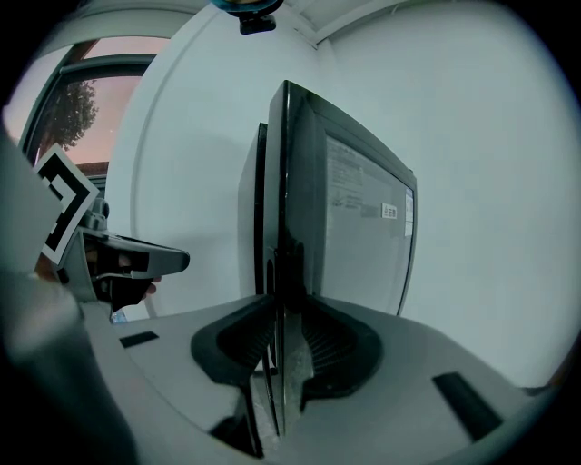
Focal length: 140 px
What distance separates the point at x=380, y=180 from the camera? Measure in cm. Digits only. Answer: 15.8
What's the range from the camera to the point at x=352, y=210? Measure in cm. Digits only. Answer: 14.1
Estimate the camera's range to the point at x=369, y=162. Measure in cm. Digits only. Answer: 14.5
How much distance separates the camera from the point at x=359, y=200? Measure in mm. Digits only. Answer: 144
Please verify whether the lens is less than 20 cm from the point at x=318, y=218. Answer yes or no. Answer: yes
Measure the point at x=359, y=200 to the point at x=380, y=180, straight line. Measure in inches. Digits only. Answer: 2.2
